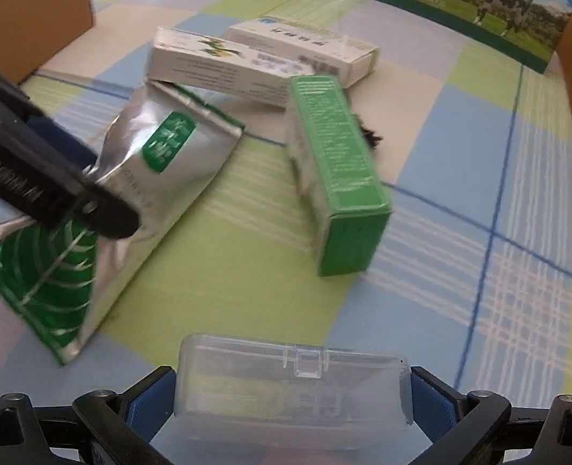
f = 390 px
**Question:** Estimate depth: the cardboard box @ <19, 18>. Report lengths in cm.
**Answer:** 29 cm

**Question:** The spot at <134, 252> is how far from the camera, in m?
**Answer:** 0.20 m

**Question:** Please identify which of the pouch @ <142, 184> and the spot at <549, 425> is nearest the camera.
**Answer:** the spot at <549, 425>

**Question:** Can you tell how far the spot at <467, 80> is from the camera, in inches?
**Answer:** 14 in

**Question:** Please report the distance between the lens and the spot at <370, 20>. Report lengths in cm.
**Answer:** 43 cm

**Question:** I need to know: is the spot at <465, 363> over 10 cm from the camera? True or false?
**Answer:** true

